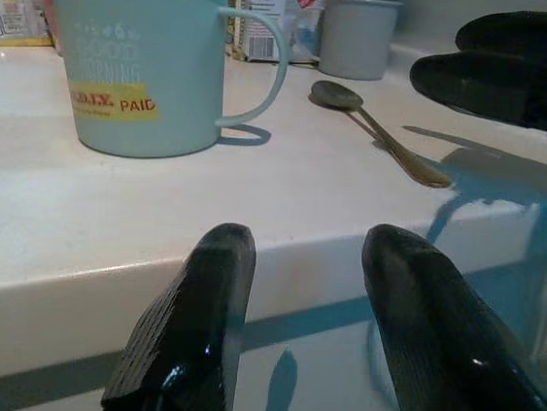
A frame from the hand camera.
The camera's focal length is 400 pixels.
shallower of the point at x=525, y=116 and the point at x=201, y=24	The point at x=525, y=116.
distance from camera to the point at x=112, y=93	18 centimetres.
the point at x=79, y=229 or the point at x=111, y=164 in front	The point at x=79, y=229.
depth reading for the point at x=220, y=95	22 centimetres.
